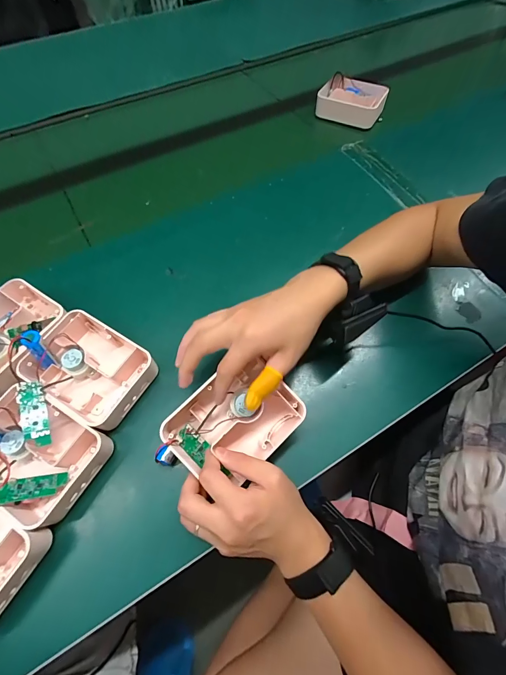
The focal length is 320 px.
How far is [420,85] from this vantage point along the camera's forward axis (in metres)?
0.81

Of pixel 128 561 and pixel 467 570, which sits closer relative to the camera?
pixel 467 570

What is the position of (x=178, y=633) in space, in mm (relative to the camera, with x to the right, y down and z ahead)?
(-174, 698, 763)

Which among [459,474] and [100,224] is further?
[100,224]

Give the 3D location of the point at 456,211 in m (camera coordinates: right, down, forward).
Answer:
(0.251, -0.155, 0.386)

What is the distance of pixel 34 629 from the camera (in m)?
0.30

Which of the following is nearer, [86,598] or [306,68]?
[86,598]

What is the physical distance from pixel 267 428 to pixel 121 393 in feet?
0.60

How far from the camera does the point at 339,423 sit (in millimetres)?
381

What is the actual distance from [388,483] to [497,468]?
211 millimetres

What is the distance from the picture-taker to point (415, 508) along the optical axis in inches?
15.91

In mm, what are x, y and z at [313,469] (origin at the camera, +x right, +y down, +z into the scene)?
(69, 149, 360)

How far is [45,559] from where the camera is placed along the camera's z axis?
31.8cm

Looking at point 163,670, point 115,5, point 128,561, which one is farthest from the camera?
point 115,5

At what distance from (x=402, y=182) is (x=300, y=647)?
734 mm

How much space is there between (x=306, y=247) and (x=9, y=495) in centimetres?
53.2

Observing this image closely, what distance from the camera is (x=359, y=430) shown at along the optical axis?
1.245 feet

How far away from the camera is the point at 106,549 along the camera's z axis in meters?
0.35

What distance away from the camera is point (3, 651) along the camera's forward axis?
0.951 feet

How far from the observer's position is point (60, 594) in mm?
319

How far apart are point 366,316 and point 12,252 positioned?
0.54m

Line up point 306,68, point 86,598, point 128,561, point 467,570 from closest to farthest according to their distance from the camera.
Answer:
point 467,570 < point 86,598 < point 128,561 < point 306,68

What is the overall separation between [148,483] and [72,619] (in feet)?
0.43
